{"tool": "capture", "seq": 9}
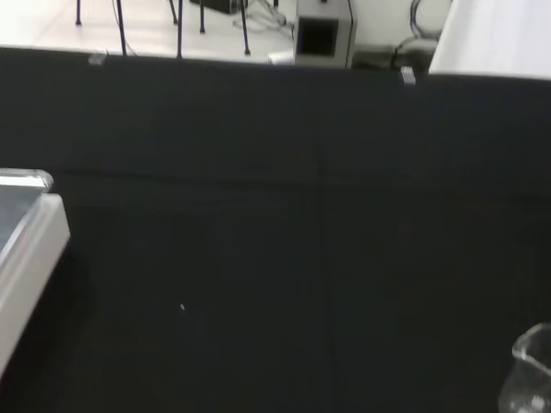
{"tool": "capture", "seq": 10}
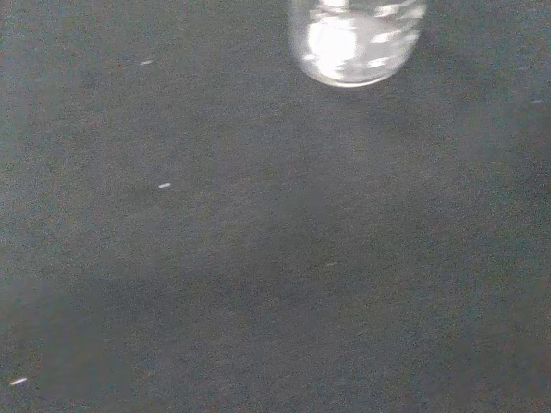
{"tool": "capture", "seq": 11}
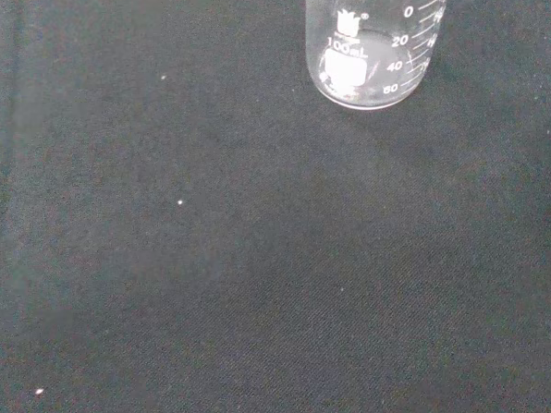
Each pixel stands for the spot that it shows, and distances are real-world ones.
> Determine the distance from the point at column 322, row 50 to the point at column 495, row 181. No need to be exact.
82 millimetres
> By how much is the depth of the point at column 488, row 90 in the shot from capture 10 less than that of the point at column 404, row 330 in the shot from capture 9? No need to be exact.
278 millimetres
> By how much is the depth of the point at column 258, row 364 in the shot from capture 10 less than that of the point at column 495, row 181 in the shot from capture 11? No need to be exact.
39 millimetres
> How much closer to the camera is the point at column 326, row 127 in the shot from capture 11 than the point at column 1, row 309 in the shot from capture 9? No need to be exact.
199 millimetres
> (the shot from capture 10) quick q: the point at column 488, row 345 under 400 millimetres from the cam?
Yes
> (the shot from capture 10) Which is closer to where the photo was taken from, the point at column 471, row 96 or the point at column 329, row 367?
The point at column 329, row 367
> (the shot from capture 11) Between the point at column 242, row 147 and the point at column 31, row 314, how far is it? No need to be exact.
97 millimetres
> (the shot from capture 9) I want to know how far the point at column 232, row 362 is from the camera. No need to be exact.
468 millimetres
